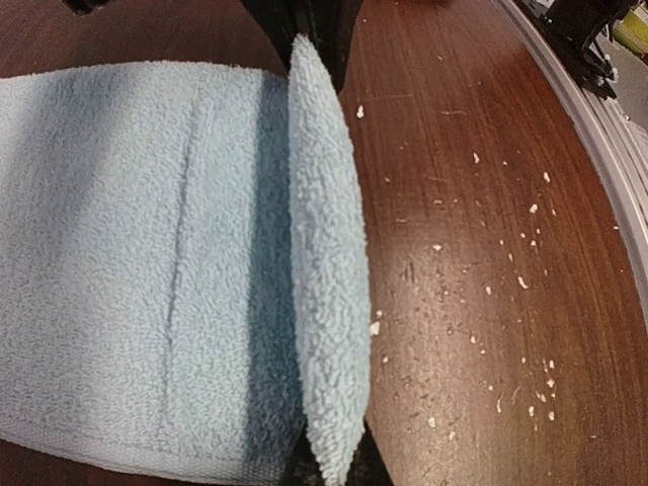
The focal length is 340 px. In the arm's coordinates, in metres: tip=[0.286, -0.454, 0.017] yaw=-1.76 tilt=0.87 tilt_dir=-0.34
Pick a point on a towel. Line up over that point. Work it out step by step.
Towel: pixel (185, 273)
Spot straight below the gripper: (331, 428)
Gap right in the picture ≈ -0.048 m
Gap up in the picture ≈ 0.044 m
Picture right, in the arm's axes = (cos(yaw), sin(yaw)) = (cos(-1.76), sin(-1.76)) = (-0.188, -0.982)
Picture up, in the arm's axes = (-sin(yaw), cos(yaw)) = (0.982, -0.188)
Move = gap right × picture right + gap up × picture up = -0.048 × (-0.188, -0.982) + 0.044 × (0.982, -0.188) = (0.052, 0.039) m
Target = tip + move = (0.286, -0.454) + (0.052, 0.039) = (0.338, -0.415) m
Length of the move = √(0.052² + 0.039²) = 0.065 m
Lined up before the move (within 0.02 m)? 0.065 ≥ 0.02, so no
